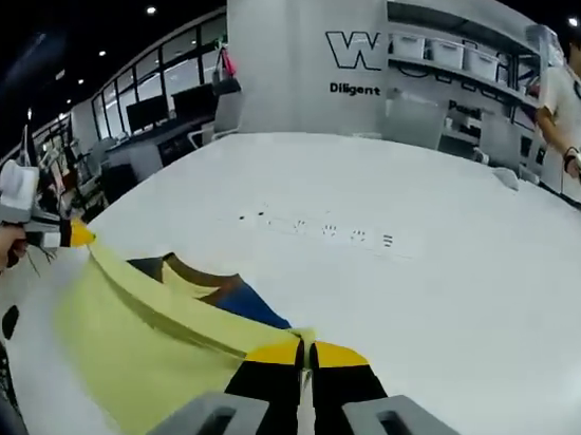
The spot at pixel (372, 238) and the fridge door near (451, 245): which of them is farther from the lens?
not in frame
distance the spot at pixel (463, 314) and the spot at pixel (416, 200)
Answer in centimetres. Just the number.
25.1
Distance between the spot at pixel (399, 150) and the spot at pixel (119, 158) please
Answer in centimetres. Just the number.
256.3
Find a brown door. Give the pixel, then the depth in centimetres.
not visible
